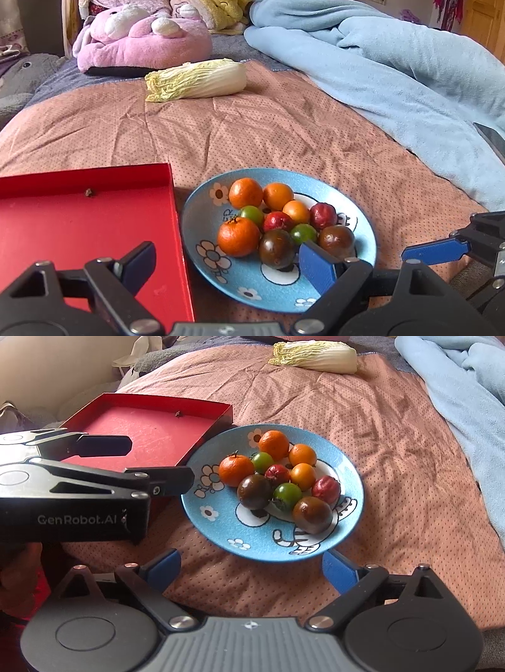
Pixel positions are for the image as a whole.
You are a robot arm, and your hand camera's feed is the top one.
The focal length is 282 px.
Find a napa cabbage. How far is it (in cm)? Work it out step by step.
Pixel: (197, 79)
Edge pixels: (145, 86), (246, 74)
Span in pixels = sqrt((246 - 145)**2 + (86 - 74)**2) = 102 px
Real span ~ 20.6 cm
Depth = focal length * real span / span in pixels = 282 * 20.6 / 102 = 57.0 cm
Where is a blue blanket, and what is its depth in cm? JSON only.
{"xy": [413, 69], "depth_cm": 50.6}
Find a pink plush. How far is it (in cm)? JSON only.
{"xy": [144, 40], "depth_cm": 59.0}
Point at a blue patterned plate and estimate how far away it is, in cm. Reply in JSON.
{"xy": [249, 284], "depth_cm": 24.2}
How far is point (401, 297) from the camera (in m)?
0.064
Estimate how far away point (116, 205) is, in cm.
30.7
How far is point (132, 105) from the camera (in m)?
0.514
